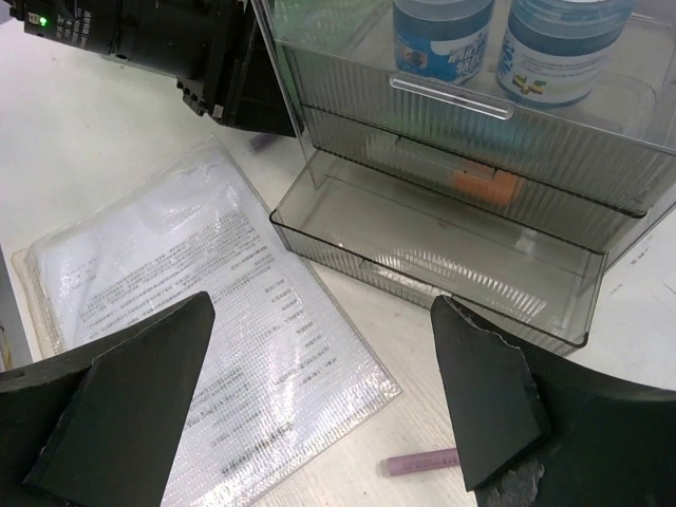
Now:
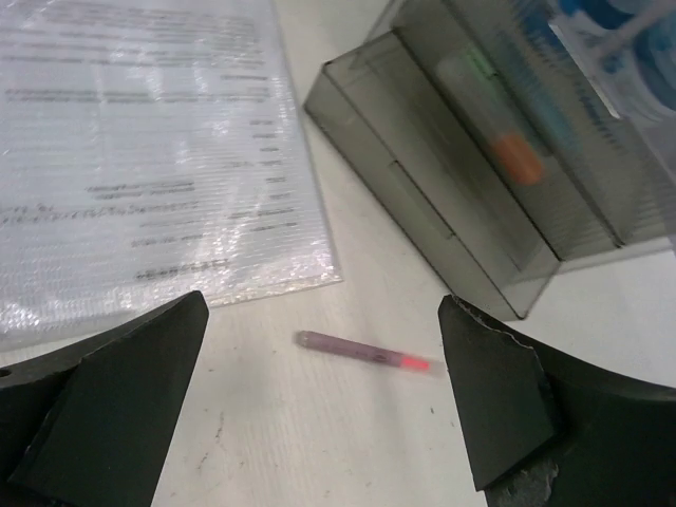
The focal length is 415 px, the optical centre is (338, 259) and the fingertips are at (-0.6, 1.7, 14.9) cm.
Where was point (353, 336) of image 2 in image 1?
[437, 443]
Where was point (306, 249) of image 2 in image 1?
[354, 378]
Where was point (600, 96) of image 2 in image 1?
[476, 110]
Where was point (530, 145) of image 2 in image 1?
[476, 170]
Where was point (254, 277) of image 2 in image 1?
[317, 427]
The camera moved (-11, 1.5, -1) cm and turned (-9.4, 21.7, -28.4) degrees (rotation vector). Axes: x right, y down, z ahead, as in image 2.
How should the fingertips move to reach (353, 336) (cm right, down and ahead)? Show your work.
Match in image 1: (437, 443)
Lens distortion: small
Without the rotation = (437, 443) rotated by (9.4, -21.7, 28.4) degrees = (203, 357)
Shift in x = 203 - 353 = -150 px
Pixels from centre = 203 - 338 = -135 px
Depth = (focal length * move right - pixels from centre * move ahead) / shift = (415 * (-11) - (-135) * (-1)) / (-150) = (-4565 - 135) / (-150) = -4700 / (-150) = 31.3 cm
Right of the camera = (x - centre x) * depth / focal length = (353 - 338) * 31.3 / 415 = 1.1 cm
Down from the camera = (y - centre y) * depth / focal length = (336 - 259) * 31.3 / 415 = 5.8 cm
Offset = (right, down, depth) - fingertips = (1.1, 5.8, 31.3) - (-0.6, 1.7, 14.9) = (1.7, 4.1, 16.4) cm
Between the fingers? no
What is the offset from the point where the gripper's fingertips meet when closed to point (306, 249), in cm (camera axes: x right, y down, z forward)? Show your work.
Match in image 1: (354, 378)
Lens distortion: small
Without the rotation = (354, 378) rotated by (9.4, -21.7, 28.4) degrees = (153, 269)
Shift in x = 153 - 306 = -153 px
Pixels from centre = 153 - 338 = -185 px
Depth = (focal length * move right - pixels from centre * move ahead) / shift = (415 * (-11) - (-185) * (-1)) / (-153) = (-4565 - 185) / (-153) = -4750 / (-153) = 31.0 cm
Right of the camera = (x - centre x) * depth / focal length = (306 - 338) * 31.0 / 415 = -2.4 cm
Down from the camera = (y - centre y) * depth / focal length = (249 - 259) * 31.0 / 415 = -0.7 cm
Offset = (right, down, depth) - fingertips = (-2.4, -0.7, 31.0) - (-0.6, 1.7, 14.9) = (-1.8, -2.4, 16.1) cm
Between the fingers? no
